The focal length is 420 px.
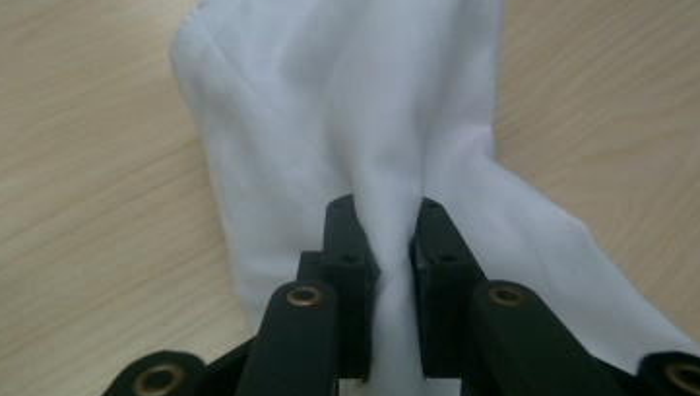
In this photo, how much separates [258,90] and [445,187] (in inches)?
2.79

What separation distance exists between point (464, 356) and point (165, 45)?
0.23 m

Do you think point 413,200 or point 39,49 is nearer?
point 413,200

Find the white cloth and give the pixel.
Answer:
(357, 105)

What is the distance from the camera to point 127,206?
0.597 feet

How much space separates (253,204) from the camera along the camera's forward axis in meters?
0.14

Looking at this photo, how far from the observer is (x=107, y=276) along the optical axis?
0.17 metres

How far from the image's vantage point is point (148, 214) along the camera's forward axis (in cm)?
18.0

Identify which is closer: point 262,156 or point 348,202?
point 348,202

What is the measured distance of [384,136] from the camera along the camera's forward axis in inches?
3.84

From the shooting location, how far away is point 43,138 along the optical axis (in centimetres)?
19.7

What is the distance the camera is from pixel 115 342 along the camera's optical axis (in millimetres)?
154

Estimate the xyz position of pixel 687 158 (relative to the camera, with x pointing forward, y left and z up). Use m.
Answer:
(0.214, -0.170, 0.020)

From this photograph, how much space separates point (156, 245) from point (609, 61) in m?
0.26

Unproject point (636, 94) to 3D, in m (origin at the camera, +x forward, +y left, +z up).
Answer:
(0.233, -0.158, 0.057)

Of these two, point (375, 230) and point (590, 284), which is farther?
point (590, 284)

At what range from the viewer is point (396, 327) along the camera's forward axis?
82 mm

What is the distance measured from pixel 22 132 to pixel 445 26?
20.2cm
